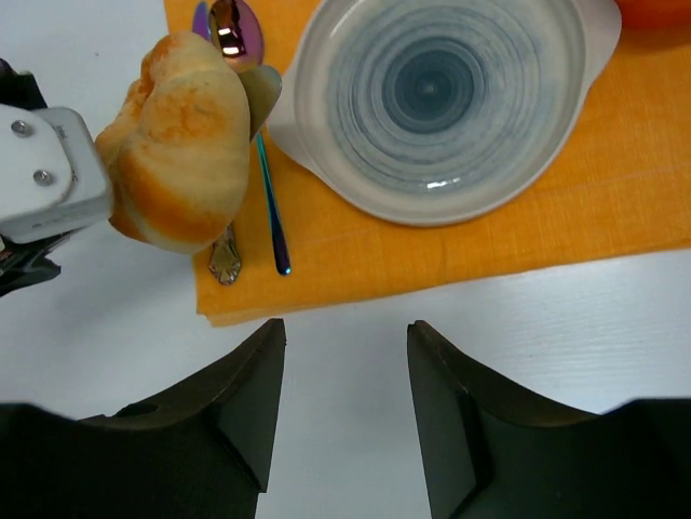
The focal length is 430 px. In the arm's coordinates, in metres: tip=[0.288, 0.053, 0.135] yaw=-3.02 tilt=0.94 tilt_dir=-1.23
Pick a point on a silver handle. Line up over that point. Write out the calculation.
Silver handle: pixel (225, 260)
Spot straight below the gripper: (408, 307)
Gap right in the image ≈ -0.140 m
Gap up in the image ≈ 0.035 m
Image right, in the arm's axes = (cos(yaw), sin(yaw)) = (cos(-3.02), sin(-3.02)) = (-0.993, -0.121)
Image up, in the arm's axes = (-sin(yaw), cos(yaw)) = (0.121, -0.993)
Move = gap right · image right + gap up · image up = -0.140 · (-0.993, -0.121) + 0.035 · (0.121, -0.993) = (0.143, -0.018) m
Target = tip + move = (0.288, 0.053) + (0.143, -0.018) = (0.431, 0.035) m
Length of the move = √(0.143² + (-0.018)²) = 0.144 m
Lined up already (within 0.02 m)? 0.144 ≥ 0.02, so no
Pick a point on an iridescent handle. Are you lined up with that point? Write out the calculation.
Iridescent handle: pixel (270, 205)
Spot straight below the gripper: (408, 307)
Gap right in the image ≈ -0.102 m
Gap up in the image ≈ 0.074 m
Image right, in the arm's axes = (cos(yaw), sin(yaw)) = (cos(-3.02), sin(-3.02)) = (-0.993, -0.121)
Image up, in the arm's axes = (-sin(yaw), cos(yaw)) = (0.121, -0.993)
Move = gap right · image right + gap up · image up = -0.102 · (-0.993, -0.121) + 0.074 · (0.121, -0.993) = (0.110, -0.061) m
Target = tip + move = (0.288, 0.053) + (0.110, -0.061) = (0.398, -0.008) m
Length of the move = √(0.110² + (-0.061)²) = 0.126 m
Lined up (within 0.02 m)? 0.126 ≥ 0.02, so no
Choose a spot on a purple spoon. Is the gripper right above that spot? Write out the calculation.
Purple spoon: pixel (232, 22)
Spot straight below the gripper: (408, 307)
Gap right in the image ≈ -0.122 m
Gap up in the image ≈ 0.206 m
Image right, in the arm's axes = (cos(yaw), sin(yaw)) = (cos(-3.02), sin(-3.02)) = (-0.993, -0.121)
Image up, in the arm's axes = (-sin(yaw), cos(yaw)) = (0.121, -0.993)
Move = gap right · image right + gap up · image up = -0.122 · (-0.993, -0.121) + 0.206 · (0.121, -0.993) = (0.146, -0.190) m
Target = tip + move = (0.288, 0.053) + (0.146, -0.190) = (0.434, -0.137) m
Length of the move = √(0.146² + (-0.190)²) = 0.240 m
Lined up (within 0.02 m)? 0.240 ≥ 0.02, so no
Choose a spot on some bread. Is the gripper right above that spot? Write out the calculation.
Bread: pixel (178, 141)
Spot straight below the gripper: (408, 307)
Gap right in the image ≈ -0.077 m
Gap up in the image ≈ 0.077 m
Image right, in the arm's axes = (cos(yaw), sin(yaw)) = (cos(-3.02), sin(-3.02)) = (-0.993, -0.121)
Image up, in the arm's axes = (-sin(yaw), cos(yaw)) = (0.121, -0.993)
Move = gap right · image right + gap up · image up = -0.077 · (-0.993, -0.121) + 0.077 · (0.121, -0.993) = (0.086, -0.067) m
Target = tip + move = (0.288, 0.053) + (0.086, -0.067) = (0.374, -0.014) m
Length of the move = √(0.086² + (-0.067)²) = 0.109 m
Lined up (within 0.02 m)? 0.109 ≥ 0.02, so no
